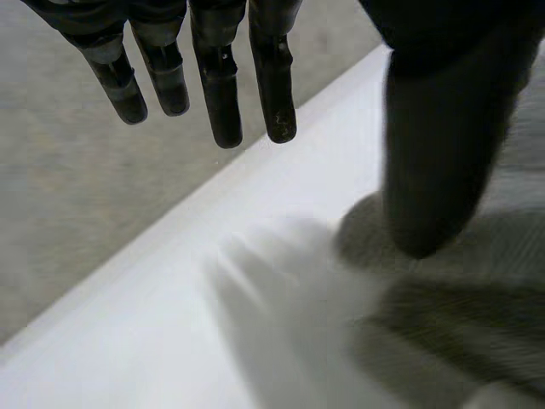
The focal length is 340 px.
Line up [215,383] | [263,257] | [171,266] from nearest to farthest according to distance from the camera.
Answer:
[215,383] < [263,257] < [171,266]

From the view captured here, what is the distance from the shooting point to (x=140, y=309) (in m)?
0.335

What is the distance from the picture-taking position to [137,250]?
1.589 ft

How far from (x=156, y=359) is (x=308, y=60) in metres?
0.559

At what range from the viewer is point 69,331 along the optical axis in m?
0.382

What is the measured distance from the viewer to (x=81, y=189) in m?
0.509

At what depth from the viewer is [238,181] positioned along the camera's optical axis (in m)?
0.483

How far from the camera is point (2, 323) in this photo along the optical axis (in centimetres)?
49.6

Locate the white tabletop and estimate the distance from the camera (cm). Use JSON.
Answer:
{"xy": [171, 342], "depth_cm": 27.1}

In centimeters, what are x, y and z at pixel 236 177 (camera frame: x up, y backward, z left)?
(4.4, -50.2, 5.5)

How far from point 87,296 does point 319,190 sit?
1.127 ft

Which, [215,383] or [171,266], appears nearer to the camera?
[215,383]

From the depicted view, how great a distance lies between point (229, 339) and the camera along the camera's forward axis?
0.796 ft

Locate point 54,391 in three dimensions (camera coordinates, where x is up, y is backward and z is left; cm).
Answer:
(-16.4, -29.6, 19.6)

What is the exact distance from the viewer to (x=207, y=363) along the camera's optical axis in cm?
23.4

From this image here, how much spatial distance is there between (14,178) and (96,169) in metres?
0.107

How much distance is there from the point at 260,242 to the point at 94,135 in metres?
0.344

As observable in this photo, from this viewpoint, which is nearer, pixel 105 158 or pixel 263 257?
pixel 263 257
